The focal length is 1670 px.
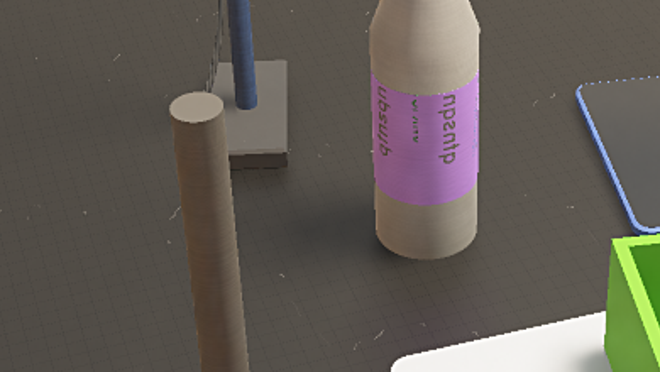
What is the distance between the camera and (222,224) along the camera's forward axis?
737 mm

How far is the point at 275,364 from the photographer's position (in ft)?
2.965

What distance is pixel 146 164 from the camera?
1.054 meters

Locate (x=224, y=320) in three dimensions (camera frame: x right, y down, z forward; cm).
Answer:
(-4.8, 6.1, 76.9)

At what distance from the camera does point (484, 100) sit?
43.13 inches

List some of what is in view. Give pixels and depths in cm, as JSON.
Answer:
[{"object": "bottle", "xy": [425, 80], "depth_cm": 89.3}]

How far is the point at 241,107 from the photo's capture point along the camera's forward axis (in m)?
1.071

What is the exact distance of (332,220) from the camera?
3.284ft

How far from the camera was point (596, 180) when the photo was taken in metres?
1.022

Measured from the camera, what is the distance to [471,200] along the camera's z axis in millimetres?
960
